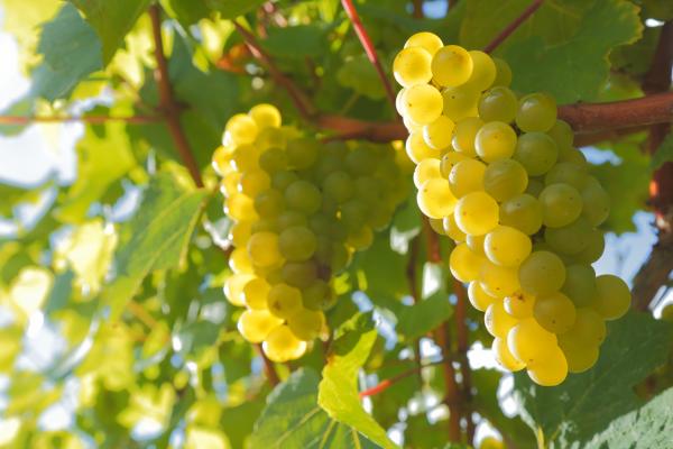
> How wide does the hand have to open to take the single grape at <529, 341>? [centimeters]
1.7 cm
> What's the as-the-crow-flies distance from the bunch of ripe grapes at <508, 208> to the green leaf at <154, 237>? [centimeters]
30.0 cm
> Guess the length of the bunch of ripe grapes at <508, 208>. [centimeters]
13.2 cm
> Determine whether the bunch of ripe grapes at <508, 208> or the green leaf at <154, 237> is closer to the camera.
The bunch of ripe grapes
